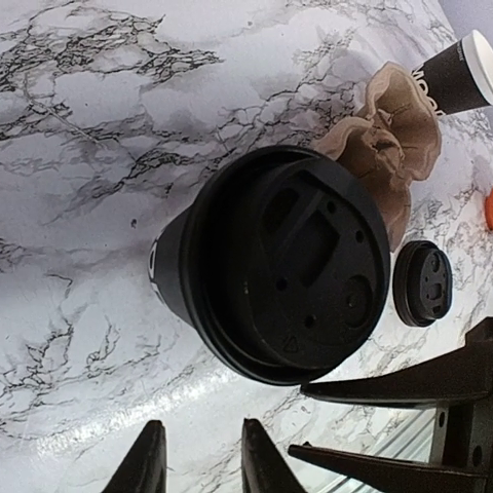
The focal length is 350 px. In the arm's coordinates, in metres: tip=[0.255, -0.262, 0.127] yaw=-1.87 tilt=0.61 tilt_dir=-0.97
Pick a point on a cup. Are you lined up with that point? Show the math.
Cup: pixel (464, 79)
Going straight down, the gripper lands at: (125, 349)
Gap right in the picture ≈ 0.313 m
Gap up in the picture ≈ 0.235 m
Picture right, in the arm's axes = (cos(yaw), sin(yaw)) = (cos(-1.87), sin(-1.87)) = (-0.295, -0.956)
Picture up, in the arm's axes = (-sin(yaw), cos(yaw)) = (0.956, -0.295)
Move = gap right * picture right + gap up * picture up = 0.313 * (-0.295, -0.956) + 0.235 * (0.956, -0.295) = (0.132, -0.369) m
Target = tip + move = (0.255, -0.262) + (0.132, -0.369) = (0.387, -0.631) m
Distance to move = sqrt(0.132^2 + (-0.369)^2) = 0.392 m
Lined up (within 0.02 m)? 0.392 >= 0.02, so no
